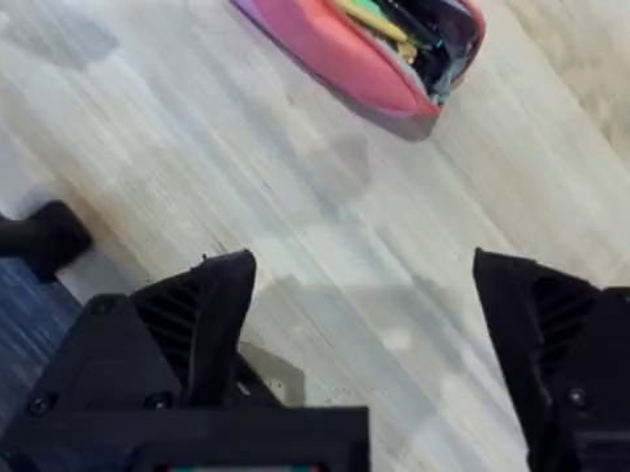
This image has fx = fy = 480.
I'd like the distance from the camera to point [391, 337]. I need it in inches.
16.4 in
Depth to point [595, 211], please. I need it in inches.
16.7 in
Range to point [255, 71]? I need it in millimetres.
415 mm
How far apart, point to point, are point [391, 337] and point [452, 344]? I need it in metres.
0.055 m
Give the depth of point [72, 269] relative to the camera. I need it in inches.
16.1 in
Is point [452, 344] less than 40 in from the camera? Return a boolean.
true
